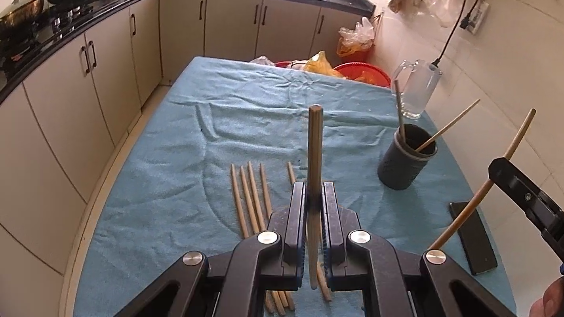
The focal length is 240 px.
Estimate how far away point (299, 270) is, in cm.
6.9
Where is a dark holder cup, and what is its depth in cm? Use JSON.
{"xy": [400, 165], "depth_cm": 39.5}
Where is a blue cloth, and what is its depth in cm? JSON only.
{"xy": [169, 204], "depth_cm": 29.3}
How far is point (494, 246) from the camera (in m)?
0.347
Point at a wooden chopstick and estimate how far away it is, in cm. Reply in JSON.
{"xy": [233, 172], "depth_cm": 36.8}
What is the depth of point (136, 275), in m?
0.198
